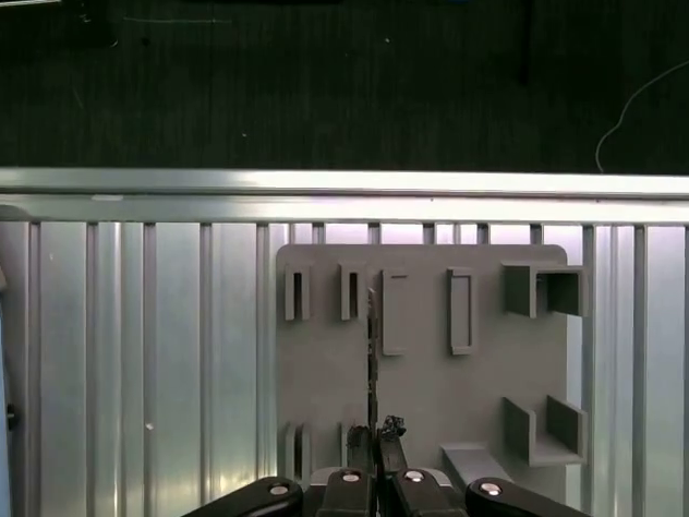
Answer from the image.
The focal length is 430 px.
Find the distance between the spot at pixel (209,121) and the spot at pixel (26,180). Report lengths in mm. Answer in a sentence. Measured in 3D, the distance from the spot at pixel (209,121) to the spot at pixel (26,180) is 864 mm.
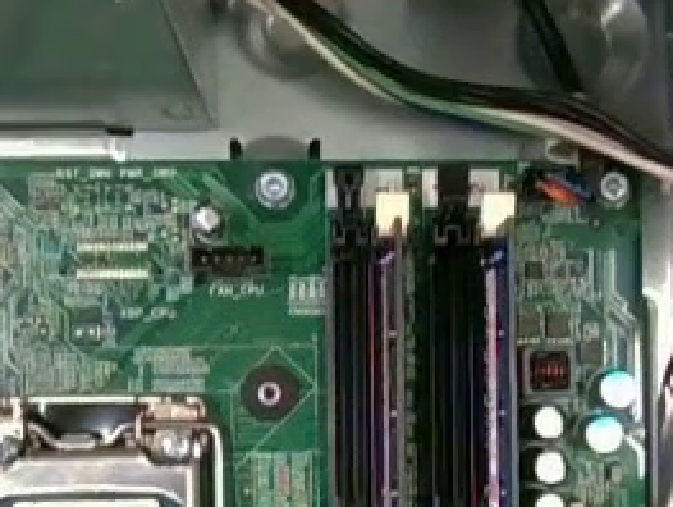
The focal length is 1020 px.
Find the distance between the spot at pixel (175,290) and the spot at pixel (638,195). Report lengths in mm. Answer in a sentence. Measured in 3D, the distance from the spot at pixel (175,290) to the spot at pixel (638,195) is 101 mm.
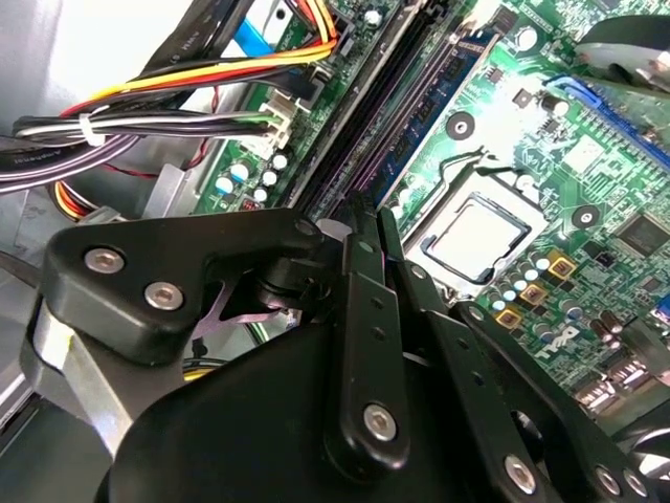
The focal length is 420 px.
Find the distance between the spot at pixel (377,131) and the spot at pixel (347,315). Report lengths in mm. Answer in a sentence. Measured in 3D, the distance from the spot at pixel (377,131) to the spot at pixel (347,315) is 108 mm.
